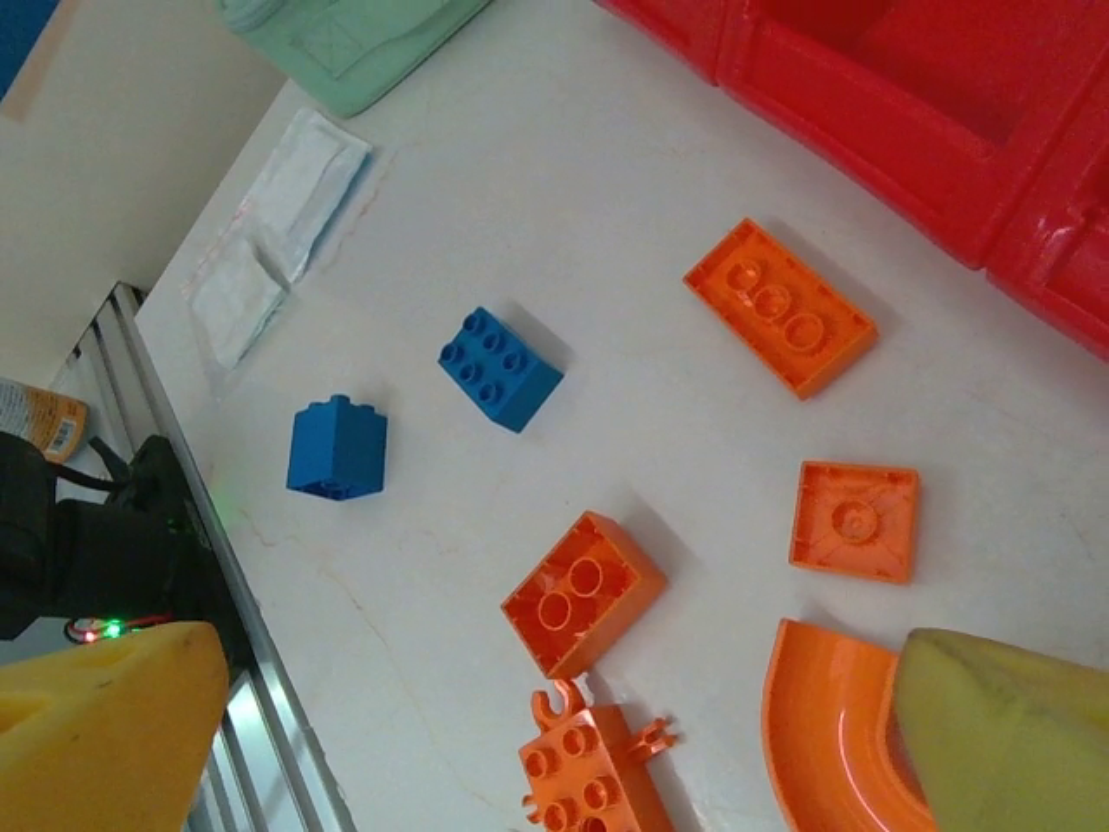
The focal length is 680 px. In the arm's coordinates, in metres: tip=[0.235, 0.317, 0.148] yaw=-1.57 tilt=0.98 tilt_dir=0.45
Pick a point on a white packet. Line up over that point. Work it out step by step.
White packet: pixel (278, 234)
Going straight down, the gripper lands at: (791, 672)
Offset right in the picture ≈ -0.302 m
Offset up in the picture ≈ 0.270 m
Picture right, in the arm's axes = (cos(yaw), sin(yaw)) = (cos(-1.57), sin(-1.57)) = (0.001, -1.000)
Picture up, in the arm's axes = (-sin(yaw), cos(yaw)) = (1.000, 0.001)
Move = offset right · picture right + offset up · picture up = -0.302 · (0.001, -1.000) + 0.270 · (1.000, 0.001) = (0.270, 0.302) m
Target = tip + move = (0.235, 0.317) + (0.270, 0.302) = (0.505, 0.619) m
Distance to move = √(0.270² + 0.302²) = 0.405 m
Lined up already (within 0.02 m)? 0.405 ≥ 0.02, so no
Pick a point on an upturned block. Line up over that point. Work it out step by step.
Upturned block: pixel (583, 593)
Going straight down, the gripper lands at: (791, 672)
Offset right in the picture ≈ -0.064 m
Offset up in the picture ≈ 0.025 m
Picture right, in the arm's axes = (cos(yaw), sin(yaw)) = (cos(-1.57), sin(-1.57)) = (0.001, -1.000)
Picture up, in the arm's axes = (-sin(yaw), cos(yaw)) = (1.000, 0.001)
Move = offset right · picture right + offset up · picture up = -0.064 · (0.001, -1.000) + 0.025 · (1.000, 0.001) = (0.025, 0.064) m
Target = tip + move = (0.235, 0.317) + (0.025, 0.064) = (0.260, 0.381) m
Distance to move = √(0.025² + 0.064²) = 0.069 m
Lined up already (within 0.02 m)? 0.069 ≥ 0.02, so no
